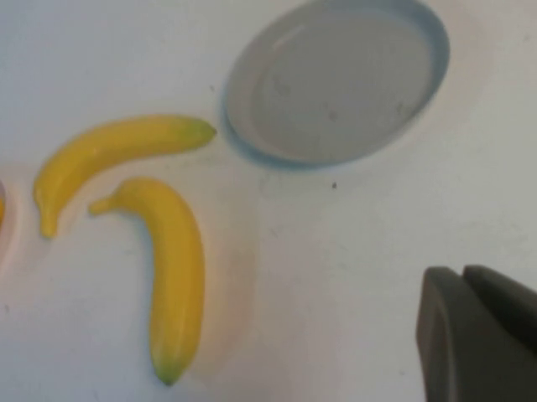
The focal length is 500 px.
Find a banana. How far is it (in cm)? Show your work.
Location: (114, 142)
Opposite edges: (37, 204), (180, 116)
Apparent size = √((180 − 37)² + (204 − 116)²) = 168 px
Real size ≈ 15.0 cm
Depth = focal length × real size ÷ apparent size = 500 × 15.0 ÷ 168 = 44.6 cm
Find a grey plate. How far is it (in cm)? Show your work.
Location: (331, 81)
Opposite edges: (230, 81), (440, 81)
Apparent size = 440 − 230 = 210 px
Real size ≈ 18.7 cm
Depth = focal length × real size ÷ apparent size = 500 × 18.7 ÷ 210 = 44.5 cm
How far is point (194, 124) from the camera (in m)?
0.451
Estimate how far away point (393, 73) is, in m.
0.429
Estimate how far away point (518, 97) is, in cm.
37.6
